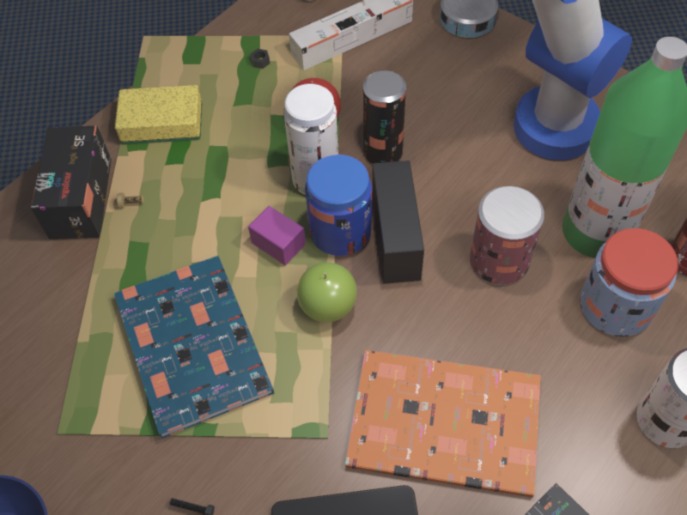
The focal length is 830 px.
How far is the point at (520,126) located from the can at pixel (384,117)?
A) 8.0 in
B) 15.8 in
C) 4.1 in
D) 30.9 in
A) 8.0 in
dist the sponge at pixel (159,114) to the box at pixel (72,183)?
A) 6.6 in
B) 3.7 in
A) 6.6 in
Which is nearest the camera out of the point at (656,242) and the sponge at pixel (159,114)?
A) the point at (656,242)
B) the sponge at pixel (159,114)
A) the point at (656,242)
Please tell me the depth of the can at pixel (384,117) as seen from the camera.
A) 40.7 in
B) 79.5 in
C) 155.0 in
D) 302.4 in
A) 40.7 in
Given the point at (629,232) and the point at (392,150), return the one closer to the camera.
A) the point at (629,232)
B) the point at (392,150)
A) the point at (629,232)
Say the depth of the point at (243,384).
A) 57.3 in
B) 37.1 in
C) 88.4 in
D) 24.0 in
B) 37.1 in
